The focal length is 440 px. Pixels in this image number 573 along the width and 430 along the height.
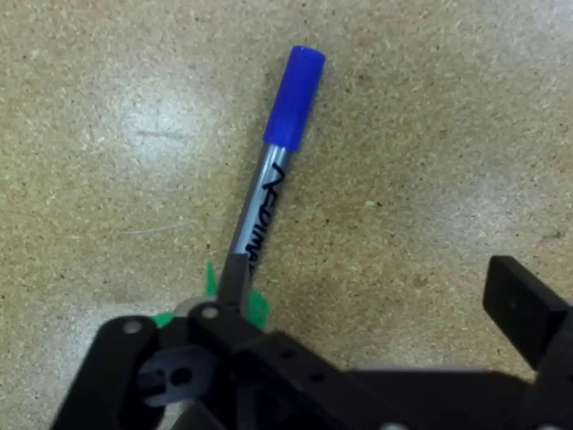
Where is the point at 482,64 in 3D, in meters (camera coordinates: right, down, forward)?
(0.099, -0.076, 0.221)

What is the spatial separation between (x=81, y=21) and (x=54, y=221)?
97 millimetres

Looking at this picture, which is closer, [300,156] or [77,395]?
[77,395]

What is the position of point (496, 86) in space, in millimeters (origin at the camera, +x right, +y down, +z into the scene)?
(107, -65, 223)

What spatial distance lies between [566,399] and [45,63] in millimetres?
234

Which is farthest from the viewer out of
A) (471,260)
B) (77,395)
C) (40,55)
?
(471,260)

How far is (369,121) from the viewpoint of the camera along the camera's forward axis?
221mm

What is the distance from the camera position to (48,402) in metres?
0.23

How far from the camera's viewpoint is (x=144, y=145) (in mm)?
216

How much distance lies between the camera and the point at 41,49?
20.7cm

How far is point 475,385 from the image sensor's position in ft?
0.30

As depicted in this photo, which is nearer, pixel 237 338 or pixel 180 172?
pixel 237 338

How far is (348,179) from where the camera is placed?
225 millimetres

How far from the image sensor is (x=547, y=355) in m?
0.09

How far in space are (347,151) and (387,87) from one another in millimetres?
37

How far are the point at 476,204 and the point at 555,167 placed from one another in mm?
46

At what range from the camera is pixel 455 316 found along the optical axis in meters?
0.24

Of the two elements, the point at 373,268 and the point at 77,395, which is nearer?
the point at 77,395

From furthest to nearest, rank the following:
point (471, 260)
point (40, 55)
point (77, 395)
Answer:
point (471, 260)
point (40, 55)
point (77, 395)

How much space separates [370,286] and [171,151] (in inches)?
4.92

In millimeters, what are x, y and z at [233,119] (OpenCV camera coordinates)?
(-26, -47, 217)

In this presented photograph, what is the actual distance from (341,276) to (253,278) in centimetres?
4.7

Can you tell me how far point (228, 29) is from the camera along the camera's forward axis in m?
0.21
